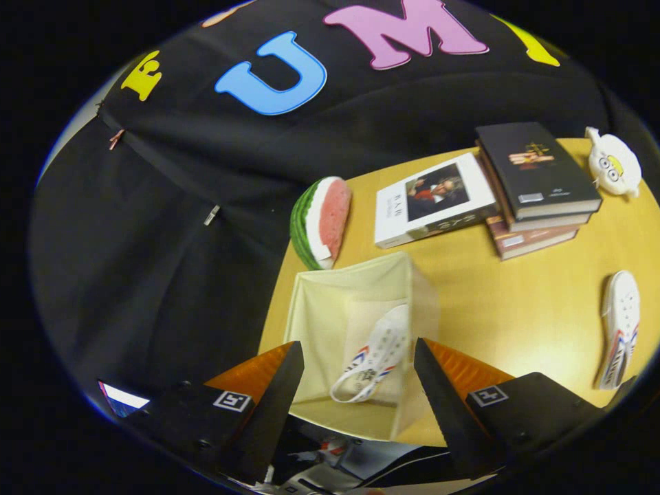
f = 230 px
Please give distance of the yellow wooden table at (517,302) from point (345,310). 13.9 in
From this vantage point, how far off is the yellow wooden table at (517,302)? 10.6 in
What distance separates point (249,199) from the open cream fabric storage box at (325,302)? 30.6 in
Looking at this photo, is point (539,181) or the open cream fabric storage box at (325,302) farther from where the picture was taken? the open cream fabric storage box at (325,302)
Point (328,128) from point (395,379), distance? 31.6 in
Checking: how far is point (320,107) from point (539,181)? 25.0 in
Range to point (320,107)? 22.9 in
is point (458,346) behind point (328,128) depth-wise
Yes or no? no
